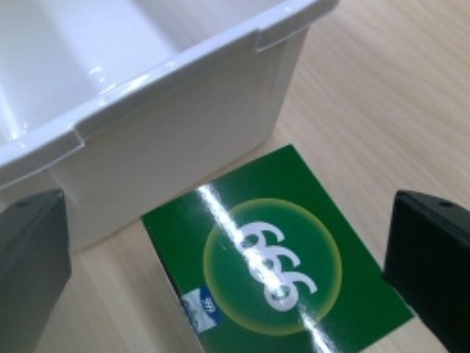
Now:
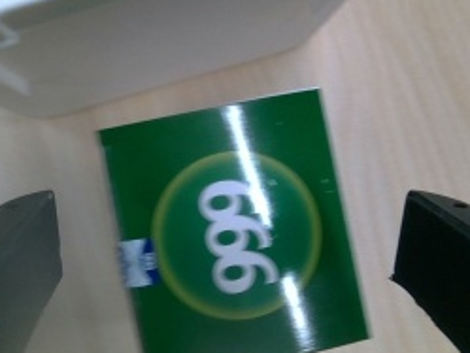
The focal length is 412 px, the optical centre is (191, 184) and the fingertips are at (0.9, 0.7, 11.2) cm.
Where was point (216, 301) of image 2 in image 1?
[273, 321]
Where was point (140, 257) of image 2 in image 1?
[201, 303]
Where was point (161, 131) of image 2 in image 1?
[187, 202]
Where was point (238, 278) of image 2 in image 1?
[286, 296]
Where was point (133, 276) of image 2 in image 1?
[199, 322]
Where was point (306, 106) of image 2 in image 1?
[290, 158]
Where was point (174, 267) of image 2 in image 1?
[231, 302]
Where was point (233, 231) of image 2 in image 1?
[269, 259]
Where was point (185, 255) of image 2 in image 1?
[238, 290]
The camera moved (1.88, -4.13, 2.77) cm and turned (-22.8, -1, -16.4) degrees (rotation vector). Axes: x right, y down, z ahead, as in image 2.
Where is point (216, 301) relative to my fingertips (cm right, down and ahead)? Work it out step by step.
In image 1: (273, 321)
Lens distortion: small
Without the rotation = (273, 321) rotated by (22.8, 1, 16.4) degrees = (258, 172)
Disparity in y = 172 - 301 = -129 px
Pixels from centre = 172 - 184 = -12 px
Depth = (focal length * move down - pixels from centre * move ahead) / disparity = (412 * (-4.13) - (-12) * 2.77) / (-129) = (-1701.56 - (-33.24)) / (-129) = -1668.32 / (-129) = 12.9 cm
Right of the camera = (x - centre x) * depth / focal length = (216 - 191) * 12.9 / 412 = 0.8 cm
Down from the camera = (y - centre y) * depth / focal length = (301 - 184) * 12.9 / 412 = 3.7 cm
From the fingertips = (right, down, depth) - fingertips = (0.8, 3.7, 12.9) - (0.9, 0.7, 11.2) = (-0.1, 3.0, 1.7) cm
Between the fingers? no
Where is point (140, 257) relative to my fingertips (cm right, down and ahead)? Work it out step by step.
In image 1: (201, 303)
Lens distortion: small
Without the rotation = (201, 303) rotated by (22.8, 1, 16.4) degrees = (198, 137)
Disparity in y = 137 - 257 = -120 px
Pixels from centre = 137 - 184 = -47 px
Depth = (focal length * move down - pixels from centre * move ahead) / disparity = (412 * (-4.13) - (-47) * 2.77) / (-120) = (-1701.56 - (-130.19)) / (-120) = -1571.37 / (-120) = 13.1 cm
Right of the camera = (x - centre x) * depth / focal length = (140 - 191) * 13.1 / 412 = -1.6 cm
Down from the camera = (y - centre y) * depth / focal length = (257 - 184) * 13.1 / 412 = 2.3 cm
From the fingertips = (right, down, depth) - fingertips = (-1.6, 2.3, 13.1) - (0.9, 0.7, 11.2) = (-2.5, 1.6, 1.9) cm
Between the fingers? no
